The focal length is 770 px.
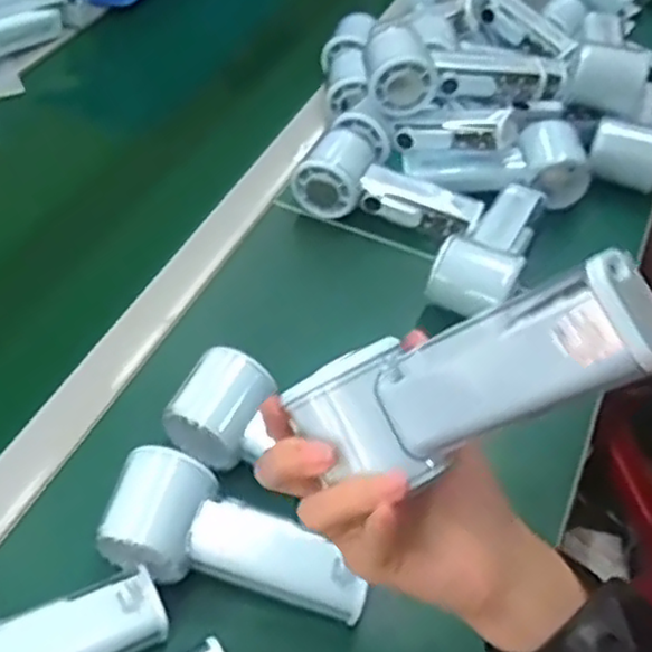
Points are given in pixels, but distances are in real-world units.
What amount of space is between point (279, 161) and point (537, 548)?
45.3 centimetres

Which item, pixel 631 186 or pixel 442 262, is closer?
pixel 442 262

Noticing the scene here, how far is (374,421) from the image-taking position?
0.308 m

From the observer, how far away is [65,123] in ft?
3.205

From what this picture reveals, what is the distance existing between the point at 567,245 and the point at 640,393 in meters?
0.645

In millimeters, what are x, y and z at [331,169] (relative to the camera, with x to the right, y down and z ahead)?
(4, -129, 628)

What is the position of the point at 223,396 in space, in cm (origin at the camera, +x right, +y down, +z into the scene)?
(-6.4, 4.3, 47.8)

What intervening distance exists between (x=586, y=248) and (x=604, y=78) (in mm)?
158

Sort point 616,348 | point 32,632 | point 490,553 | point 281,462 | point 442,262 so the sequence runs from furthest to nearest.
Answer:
point 442,262 > point 32,632 > point 490,553 > point 281,462 > point 616,348

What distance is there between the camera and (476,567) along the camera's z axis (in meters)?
0.350

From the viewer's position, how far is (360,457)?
0.313 meters

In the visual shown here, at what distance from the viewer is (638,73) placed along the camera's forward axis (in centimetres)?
70.8

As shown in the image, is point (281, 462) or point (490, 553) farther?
point (490, 553)

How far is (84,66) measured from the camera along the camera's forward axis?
0.948 meters

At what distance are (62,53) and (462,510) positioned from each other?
0.767 metres

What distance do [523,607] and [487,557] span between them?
0.094 ft

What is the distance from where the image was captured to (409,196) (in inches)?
25.18

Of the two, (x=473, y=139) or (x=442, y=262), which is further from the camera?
(x=473, y=139)

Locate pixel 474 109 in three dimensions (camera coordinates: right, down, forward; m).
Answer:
(0.130, -0.190, 0.672)

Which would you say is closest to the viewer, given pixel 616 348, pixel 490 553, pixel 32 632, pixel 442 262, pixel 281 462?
pixel 616 348

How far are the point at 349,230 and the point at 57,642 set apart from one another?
392 mm

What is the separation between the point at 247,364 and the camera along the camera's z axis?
0.490 metres

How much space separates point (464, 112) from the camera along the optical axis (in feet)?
2.208
